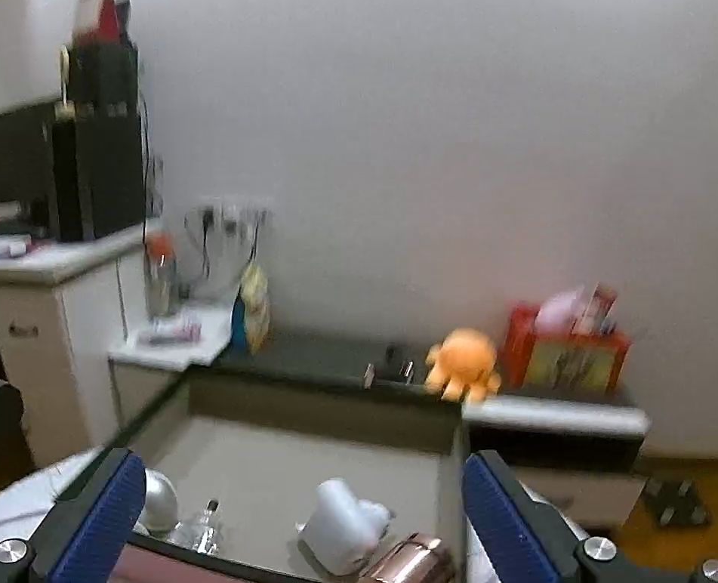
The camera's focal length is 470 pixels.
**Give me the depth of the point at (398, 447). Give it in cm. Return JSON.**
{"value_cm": 42}

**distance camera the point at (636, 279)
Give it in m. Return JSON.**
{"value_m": 1.24}

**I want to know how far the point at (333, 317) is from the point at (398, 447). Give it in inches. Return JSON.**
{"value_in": 39}

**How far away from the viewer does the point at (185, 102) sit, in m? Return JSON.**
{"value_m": 1.26}

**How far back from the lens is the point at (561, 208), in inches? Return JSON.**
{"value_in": 48}

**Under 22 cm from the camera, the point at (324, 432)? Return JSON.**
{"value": false}

